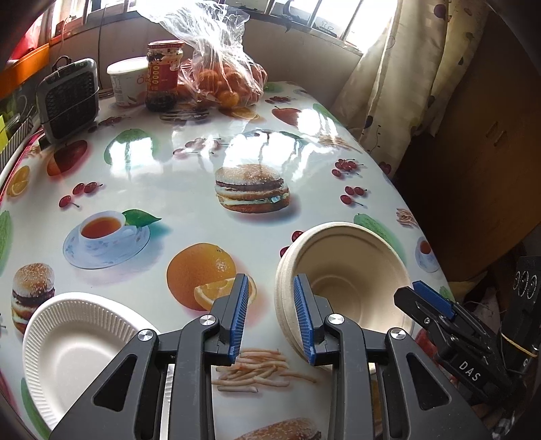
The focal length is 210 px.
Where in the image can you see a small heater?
[68,98]

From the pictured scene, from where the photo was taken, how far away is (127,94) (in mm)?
268

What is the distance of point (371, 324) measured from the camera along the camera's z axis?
15.8 centimetres

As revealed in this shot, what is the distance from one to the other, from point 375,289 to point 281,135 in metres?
0.291

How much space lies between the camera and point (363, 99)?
0.575m

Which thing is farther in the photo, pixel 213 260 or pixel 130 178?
pixel 130 178

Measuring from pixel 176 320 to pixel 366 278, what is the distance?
0.173 m

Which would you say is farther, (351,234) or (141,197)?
(141,197)

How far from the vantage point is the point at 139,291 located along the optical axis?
150mm

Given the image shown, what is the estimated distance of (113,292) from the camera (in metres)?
0.141

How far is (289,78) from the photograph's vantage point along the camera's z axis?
557 millimetres

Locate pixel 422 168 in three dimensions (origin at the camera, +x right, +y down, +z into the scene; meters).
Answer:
(0.716, -0.273, 0.751)

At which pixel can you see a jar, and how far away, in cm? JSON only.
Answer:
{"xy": [164, 74], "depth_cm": 24.5}

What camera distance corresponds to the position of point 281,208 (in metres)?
0.248

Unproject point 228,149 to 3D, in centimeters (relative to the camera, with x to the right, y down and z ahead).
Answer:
(-5.9, -11.3, 28.3)

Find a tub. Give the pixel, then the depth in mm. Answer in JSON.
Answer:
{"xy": [126, 79], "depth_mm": 238}

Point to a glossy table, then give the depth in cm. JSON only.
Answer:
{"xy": [189, 189], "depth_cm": 22.6}

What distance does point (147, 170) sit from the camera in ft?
0.731

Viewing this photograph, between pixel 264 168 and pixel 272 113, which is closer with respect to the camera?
pixel 264 168

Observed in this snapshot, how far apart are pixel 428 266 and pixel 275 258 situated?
0.870 feet

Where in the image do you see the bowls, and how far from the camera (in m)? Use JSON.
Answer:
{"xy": [344, 281], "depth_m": 0.183}

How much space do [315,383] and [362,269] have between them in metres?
0.116

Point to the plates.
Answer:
(70, 342)
